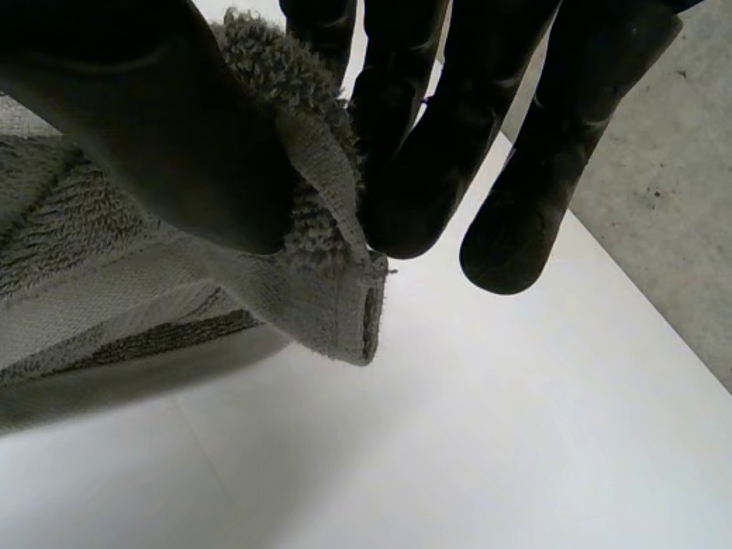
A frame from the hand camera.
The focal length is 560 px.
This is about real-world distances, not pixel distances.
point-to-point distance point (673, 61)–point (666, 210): 15 cm.
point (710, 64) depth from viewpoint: 55 cm.
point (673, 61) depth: 57 cm.
